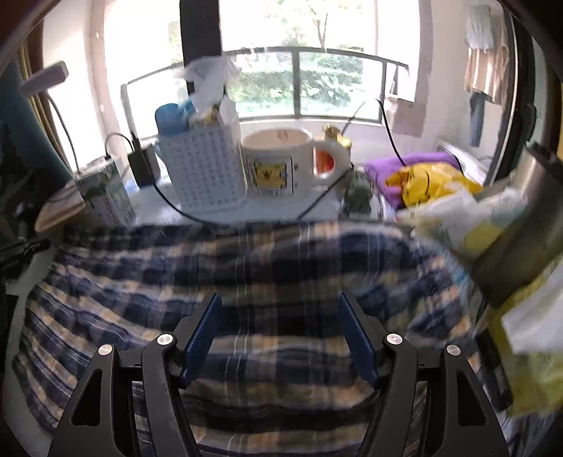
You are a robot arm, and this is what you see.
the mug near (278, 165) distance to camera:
9.5 inches
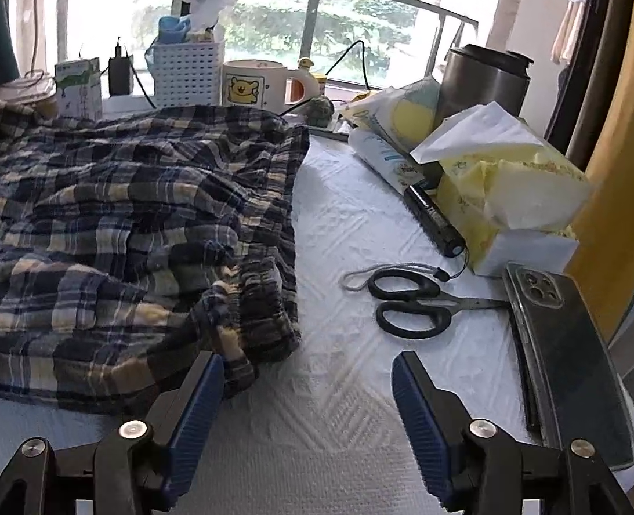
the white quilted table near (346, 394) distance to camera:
6.6 inches
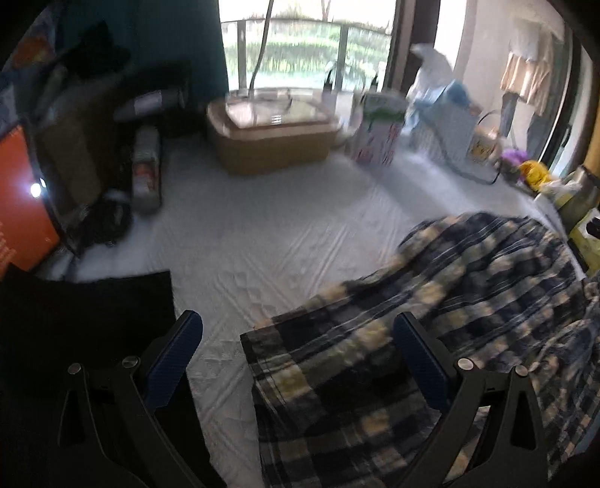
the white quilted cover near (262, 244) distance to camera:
7.6 inches
